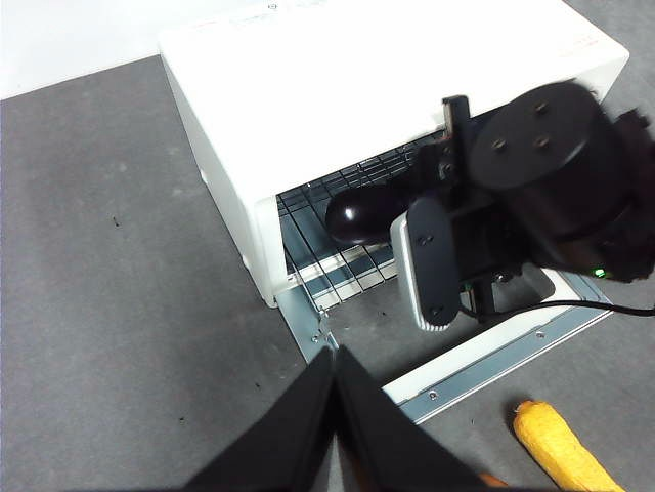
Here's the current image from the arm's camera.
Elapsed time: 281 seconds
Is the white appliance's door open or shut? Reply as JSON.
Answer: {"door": "open"}
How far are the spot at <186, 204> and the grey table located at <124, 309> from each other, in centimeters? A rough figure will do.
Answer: 15 centimetres.
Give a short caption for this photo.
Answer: Robot gripper reaching into a toaster oven
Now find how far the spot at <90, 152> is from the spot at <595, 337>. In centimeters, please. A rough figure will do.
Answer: 64 centimetres.
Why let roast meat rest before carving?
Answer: Resting helps the meat keep its juices when it is cut.
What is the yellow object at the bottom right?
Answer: It looks like a yellow toy vegetable, possibly corn.
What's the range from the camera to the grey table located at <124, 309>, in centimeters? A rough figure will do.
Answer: 49 centimetres.
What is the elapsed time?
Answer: 281 seconds
